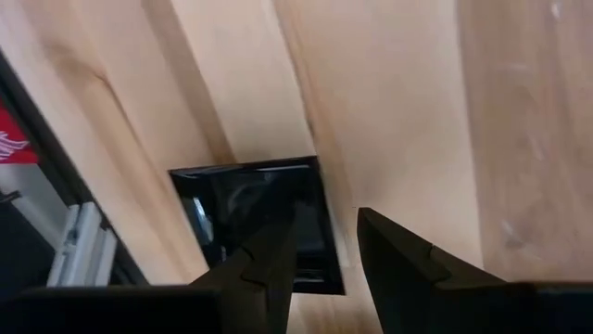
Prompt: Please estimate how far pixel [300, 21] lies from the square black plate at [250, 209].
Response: I get 2.8 inches.

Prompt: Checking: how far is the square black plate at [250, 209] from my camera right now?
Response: 4.8 inches.

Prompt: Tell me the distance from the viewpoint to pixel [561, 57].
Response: That's 3.3 inches.

